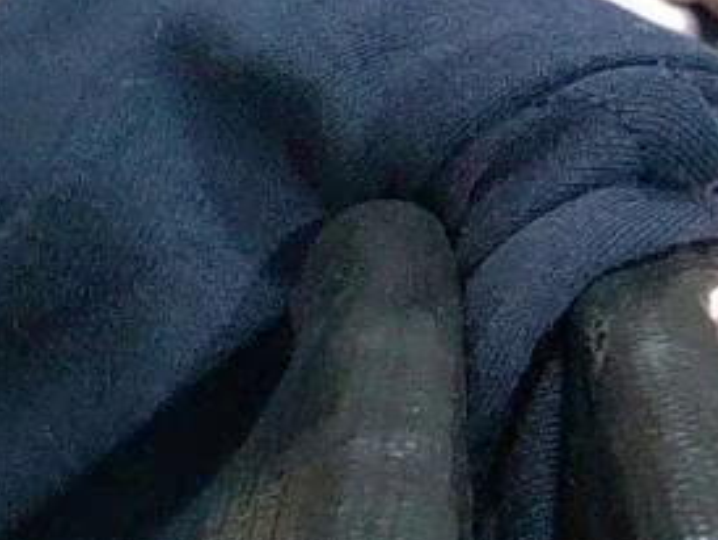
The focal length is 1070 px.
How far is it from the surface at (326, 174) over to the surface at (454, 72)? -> Roughly 1.7 centimeters.
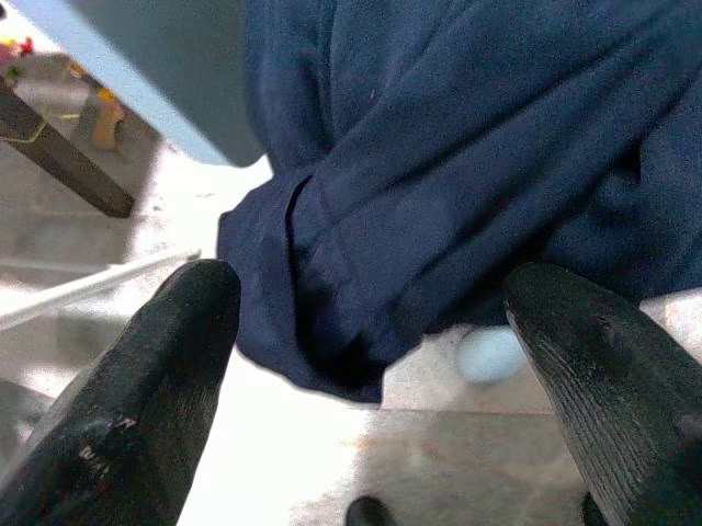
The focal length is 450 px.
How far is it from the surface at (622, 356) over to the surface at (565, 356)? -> Roughly 1.1 centimeters.
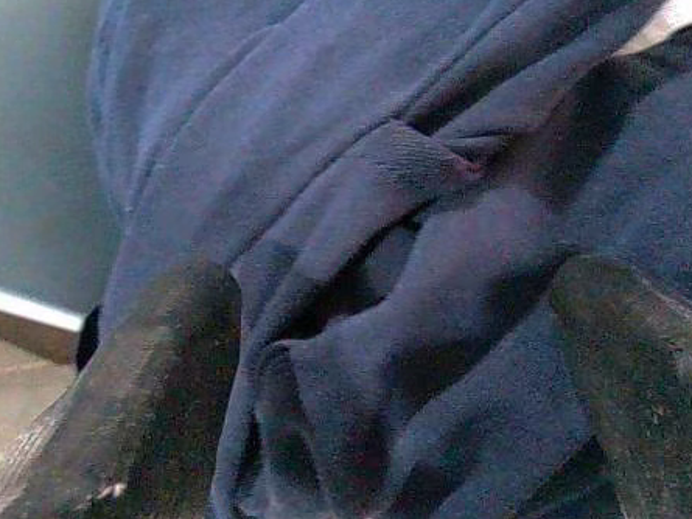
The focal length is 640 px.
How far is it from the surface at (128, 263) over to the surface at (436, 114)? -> Roughly 7.9 centimeters.
